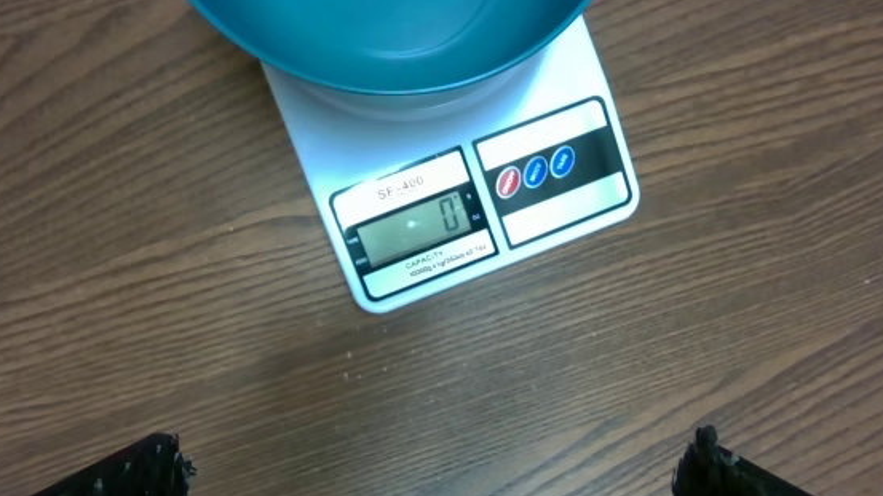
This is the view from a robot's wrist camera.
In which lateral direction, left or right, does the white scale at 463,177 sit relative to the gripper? Right, as far as I can tell.
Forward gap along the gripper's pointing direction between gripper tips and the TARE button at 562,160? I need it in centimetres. 18.3 centimetres in the pointing direction.
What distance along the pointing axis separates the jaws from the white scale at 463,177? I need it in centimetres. The white scale at 463,177 is 17.4 centimetres ahead.
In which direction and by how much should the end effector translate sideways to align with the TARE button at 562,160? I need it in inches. About 2.4 inches to the right.
